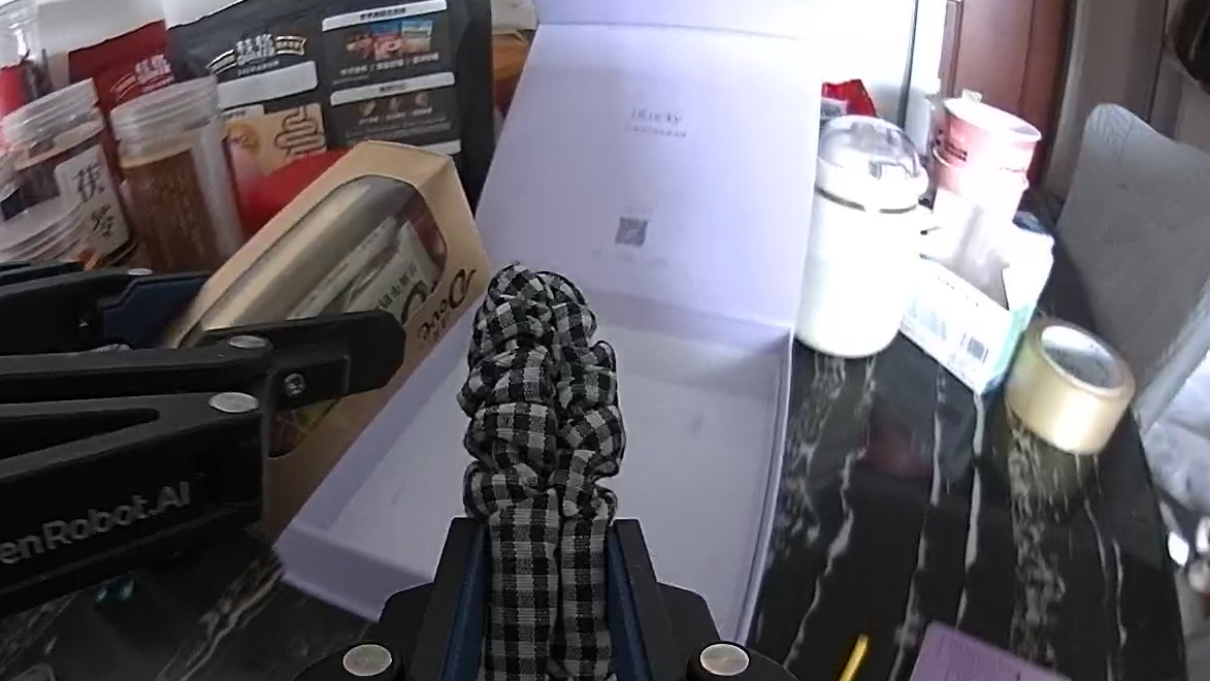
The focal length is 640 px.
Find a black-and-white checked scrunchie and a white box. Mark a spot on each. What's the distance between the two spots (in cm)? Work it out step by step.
Black-and-white checked scrunchie: pixel (544, 431), depth ≈ 12.0 cm
White box: pixel (652, 170), depth ≈ 40.0 cm
Gap across the image ≈ 16.0 cm
Depth gap = 40.0 − 12.0 = 28.0 cm
Straight-line distance = √(gap across the image² + depth gap²) = √(16.0² + 28.0²) = 32.2 cm
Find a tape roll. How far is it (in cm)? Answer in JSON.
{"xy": [1071, 389], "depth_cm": 32.3}
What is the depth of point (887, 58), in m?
0.79
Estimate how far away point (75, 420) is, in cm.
6.7
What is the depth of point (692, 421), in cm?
38.0
